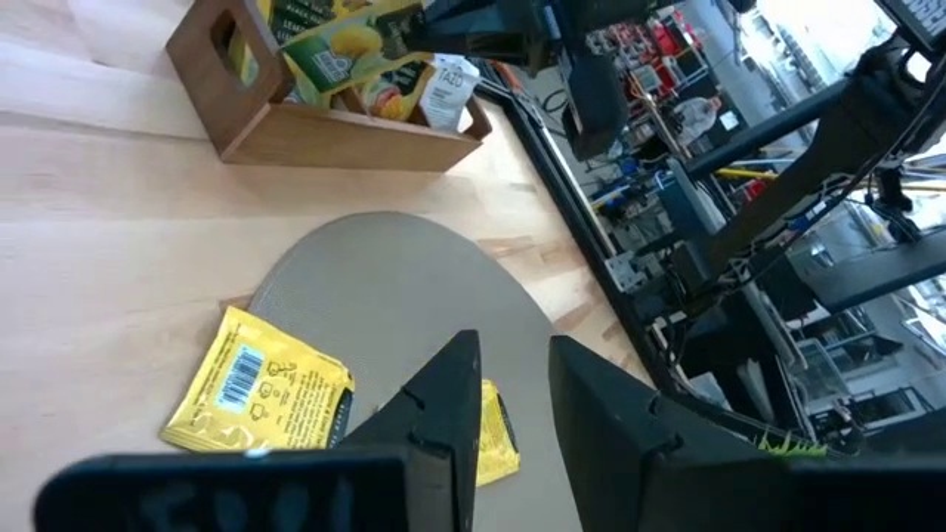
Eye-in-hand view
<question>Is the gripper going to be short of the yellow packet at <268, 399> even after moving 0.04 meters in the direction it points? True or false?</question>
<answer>True.</answer>
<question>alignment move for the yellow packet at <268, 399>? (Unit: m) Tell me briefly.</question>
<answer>0.103 meters left and 0.070 meters down.</answer>
